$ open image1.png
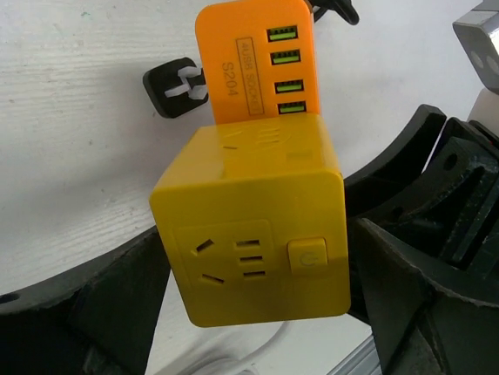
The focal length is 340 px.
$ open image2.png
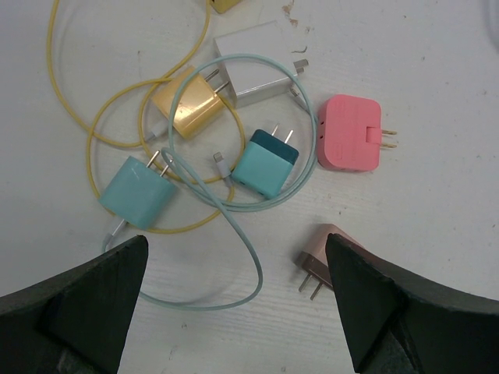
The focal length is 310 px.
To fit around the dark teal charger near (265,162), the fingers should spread 4 centimeters.
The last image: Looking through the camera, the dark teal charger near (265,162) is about 24 centimeters away.
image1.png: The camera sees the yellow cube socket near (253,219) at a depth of 10 centimeters.
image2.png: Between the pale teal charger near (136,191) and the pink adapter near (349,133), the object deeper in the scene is the pink adapter.
